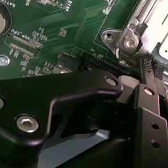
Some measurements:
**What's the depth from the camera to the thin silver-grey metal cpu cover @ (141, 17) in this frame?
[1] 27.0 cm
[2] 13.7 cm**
2

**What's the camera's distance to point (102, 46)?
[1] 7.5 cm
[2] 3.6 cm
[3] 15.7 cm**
3

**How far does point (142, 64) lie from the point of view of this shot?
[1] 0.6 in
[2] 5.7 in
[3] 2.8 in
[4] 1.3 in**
2

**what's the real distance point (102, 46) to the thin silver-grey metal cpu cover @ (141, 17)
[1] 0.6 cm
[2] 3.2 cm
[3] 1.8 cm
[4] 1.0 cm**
2

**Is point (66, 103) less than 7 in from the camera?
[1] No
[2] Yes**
2

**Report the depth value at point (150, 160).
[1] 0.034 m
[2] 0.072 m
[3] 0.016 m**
2

